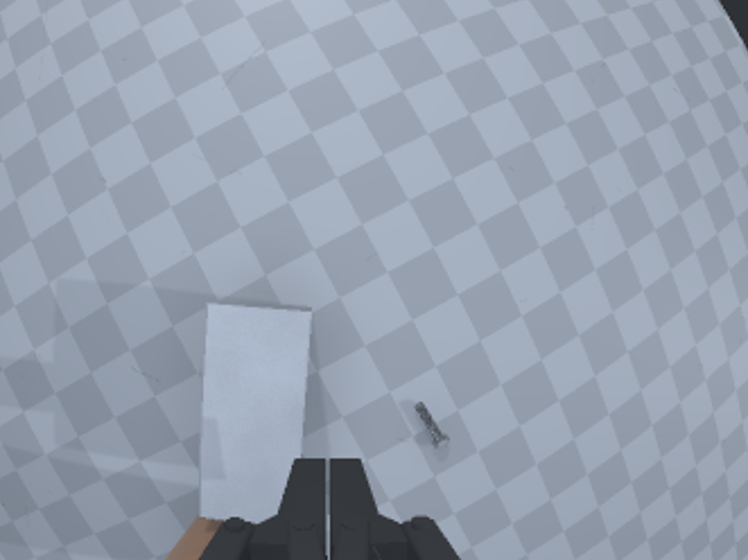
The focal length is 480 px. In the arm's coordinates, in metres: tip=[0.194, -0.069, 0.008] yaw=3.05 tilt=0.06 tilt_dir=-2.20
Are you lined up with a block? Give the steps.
Block: at (251, 407)
Where the gripper would land: (321, 420)
Offset right in the image ≈ -0.027 m
Offset up in the image ≈ 0.021 m
Image right, in the arm's axes = (cos(yaw), sin(yaw)) = (cos(3.05), sin(3.05)) = (-0.996, 0.091)
Image up, in the arm's axes = (-sin(yaw), cos(yaw)) = (-0.091, -0.996)
Move = offset right * image right + offset up * image up = -0.027 * (-0.996, 0.091) + 0.021 * (-0.091, -0.996) = (0.025, -0.023) m
Goal = tip + move = (0.194, -0.069) + (0.025, -0.023) = (0.219, -0.092) m
Length of the move = sqrt(0.025^2 + (-0.023)^2) = 0.034 m
Lined up (within 0.02 m)? 0.034 >= 0.02, so no
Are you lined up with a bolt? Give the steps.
Bolt: at (432, 427)
Where the gripper would land: (321, 420)
Offset right in the image ≈ 0.055 m
Offset up in the image ≈ -0.004 m
Image right, in the arm's axes = (cos(yaw), sin(yaw)) = (cos(3.05), sin(3.05)) = (-0.996, 0.091)
Image up, in the arm's axes = (-sin(yaw), cos(yaw)) = (-0.091, -0.996)
Move = offset right * image right + offset up * image up = 0.055 * (-0.996, 0.091) + (-0.004) * (-0.091, -0.996) = (-0.054, 0.009) m
Goal = tip + move = (0.194, -0.069) + (-0.054, 0.009) = (0.140, -0.060) m
Length of the move = sqrt((-0.054)^2 + 0.009^2) = 0.055 m
Lined up (within 0.02 m)? 0.055 >= 0.02, so no
